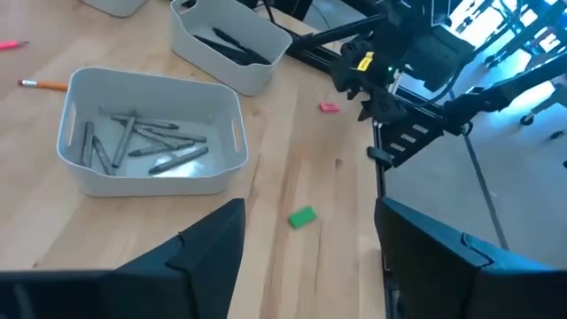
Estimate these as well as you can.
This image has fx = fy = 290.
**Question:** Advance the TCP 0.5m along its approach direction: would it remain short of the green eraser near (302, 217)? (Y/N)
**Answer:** N.

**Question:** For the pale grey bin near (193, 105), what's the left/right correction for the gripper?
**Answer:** Left 0.147m.

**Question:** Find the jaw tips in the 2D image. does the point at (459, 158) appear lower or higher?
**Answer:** Higher.

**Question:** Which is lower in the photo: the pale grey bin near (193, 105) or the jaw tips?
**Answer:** The jaw tips.

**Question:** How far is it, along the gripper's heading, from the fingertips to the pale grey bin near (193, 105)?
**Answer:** ~0.327m.

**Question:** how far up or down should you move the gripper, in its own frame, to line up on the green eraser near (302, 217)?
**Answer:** Down 0.168m.

